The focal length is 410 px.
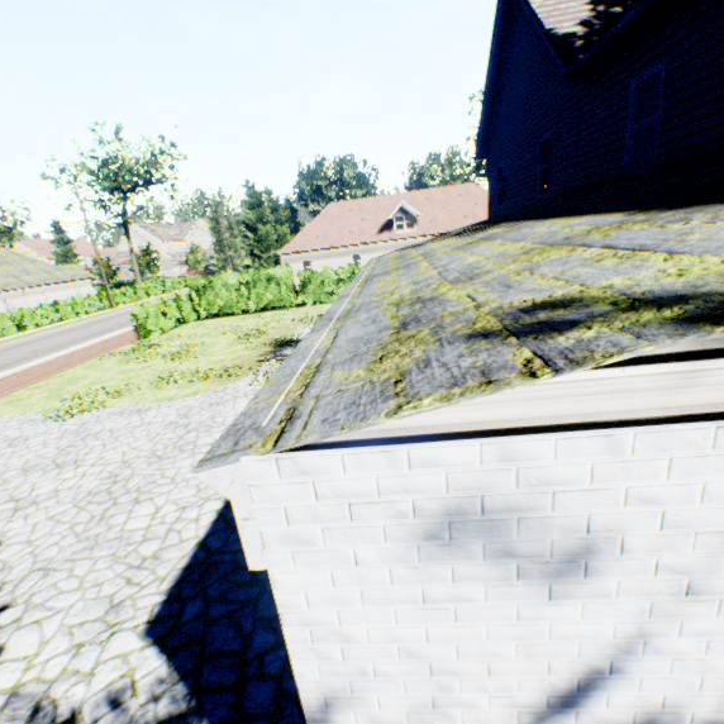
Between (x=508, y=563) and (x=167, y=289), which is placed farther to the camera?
(x=167, y=289)

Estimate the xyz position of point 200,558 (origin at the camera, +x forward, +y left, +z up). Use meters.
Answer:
(5.68, 2.31, -2.82)

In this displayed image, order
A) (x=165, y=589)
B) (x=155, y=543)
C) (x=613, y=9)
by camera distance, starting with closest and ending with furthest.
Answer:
(x=165, y=589), (x=155, y=543), (x=613, y=9)

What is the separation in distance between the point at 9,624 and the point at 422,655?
6.37 meters

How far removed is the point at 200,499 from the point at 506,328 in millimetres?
7109

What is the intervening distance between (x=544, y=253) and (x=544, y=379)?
77.1 inches

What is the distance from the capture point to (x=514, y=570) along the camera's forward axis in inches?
45.6

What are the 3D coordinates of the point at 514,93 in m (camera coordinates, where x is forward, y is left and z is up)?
(14.16, -5.19, 9.11)

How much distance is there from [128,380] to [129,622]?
41.2 feet

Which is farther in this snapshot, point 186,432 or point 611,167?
point 186,432

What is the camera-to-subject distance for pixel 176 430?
10213 millimetres

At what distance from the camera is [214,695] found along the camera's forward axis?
3835mm

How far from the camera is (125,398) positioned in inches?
527

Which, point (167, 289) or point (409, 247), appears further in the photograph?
point (167, 289)

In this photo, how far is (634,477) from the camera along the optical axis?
1.04 meters

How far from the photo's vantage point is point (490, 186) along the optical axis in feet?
60.8

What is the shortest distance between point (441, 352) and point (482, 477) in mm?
488

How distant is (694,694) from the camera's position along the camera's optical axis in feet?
4.11

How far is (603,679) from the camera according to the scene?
4.14 ft

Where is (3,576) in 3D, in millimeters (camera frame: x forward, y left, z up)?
(5832, 5287, -3170)

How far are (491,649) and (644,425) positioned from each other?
0.85 metres

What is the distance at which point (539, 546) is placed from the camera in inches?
44.4

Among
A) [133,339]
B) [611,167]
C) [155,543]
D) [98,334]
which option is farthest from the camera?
[98,334]
